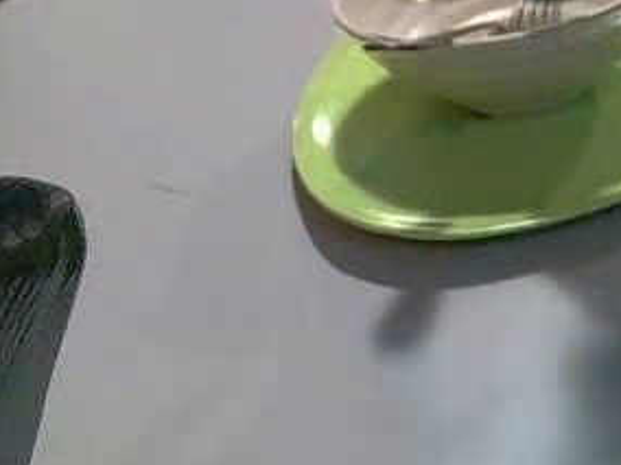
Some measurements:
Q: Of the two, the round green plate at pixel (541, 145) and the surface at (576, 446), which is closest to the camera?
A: surface at (576, 446)
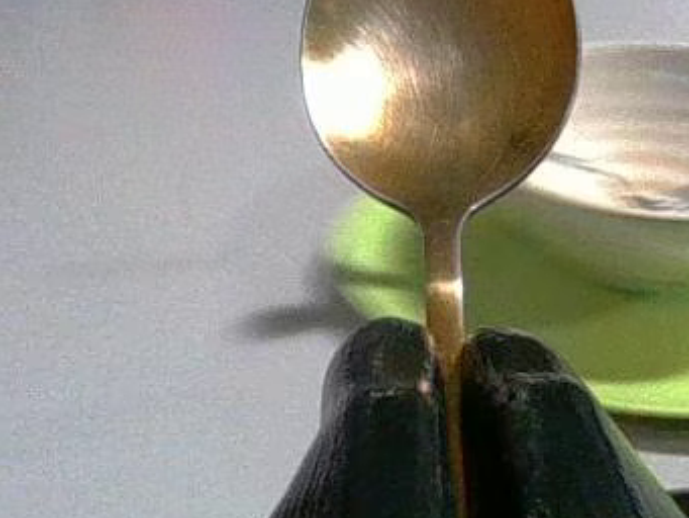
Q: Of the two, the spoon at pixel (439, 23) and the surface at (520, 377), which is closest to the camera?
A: surface at (520, 377)
